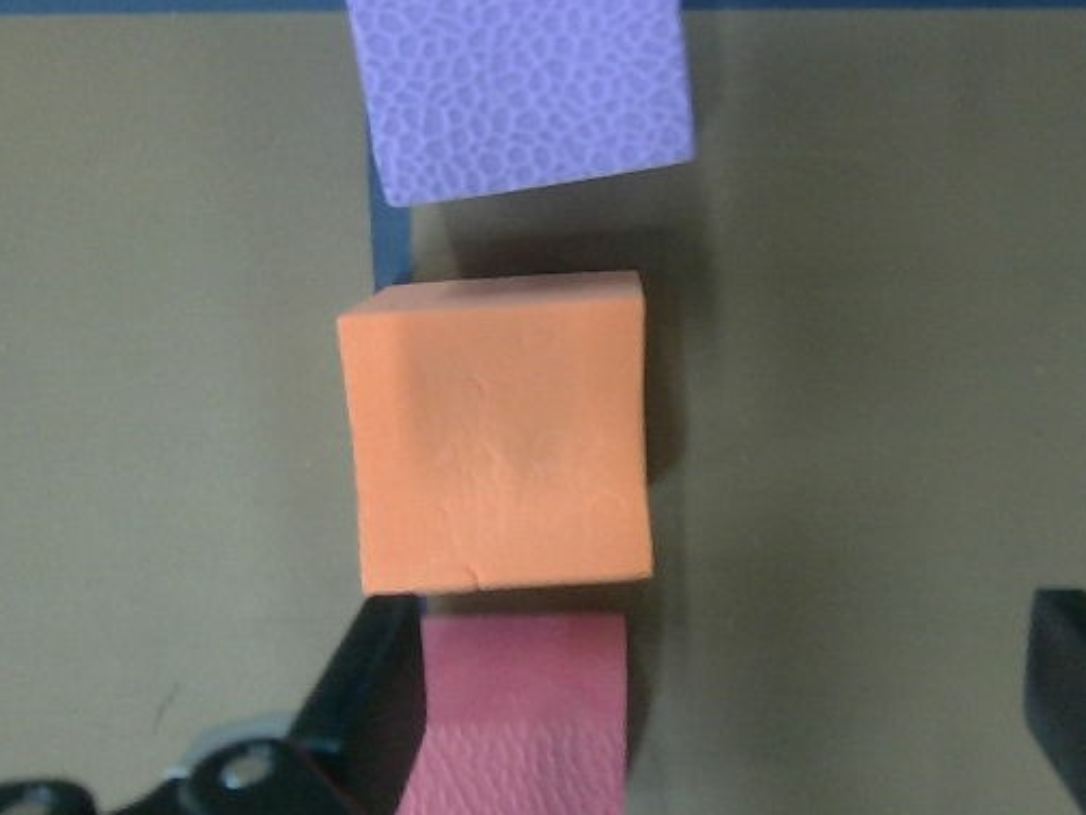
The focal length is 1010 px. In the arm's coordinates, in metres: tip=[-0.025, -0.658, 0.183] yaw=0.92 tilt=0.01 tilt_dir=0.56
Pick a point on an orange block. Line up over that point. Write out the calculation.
Orange block: pixel (492, 389)
Where the gripper would land: (700, 431)
Offset right in the picture ~ -0.044 m
Offset up in the picture ~ 0.024 m
Picture right, in the arm's axes = (cos(yaw), sin(yaw)) = (cos(0.92), sin(0.92)) = (0.606, 0.796)
Picture up, in the arm's axes = (-sin(yaw), cos(yaw)) = (-0.796, 0.606)
Move = offset right * picture right + offset up * picture up = -0.044 * (0.606, 0.796) + 0.024 * (-0.796, 0.606) = (-0.046, -0.020) m
Goal = tip + move = (-0.025, -0.658) + (-0.046, -0.020) = (-0.071, -0.678) m
Length of the move = sqrt((-0.046)**2 + (-0.020)**2) = 0.050 m
Lined up already (within 0.02 m)? 0.050 >= 0.02, so no
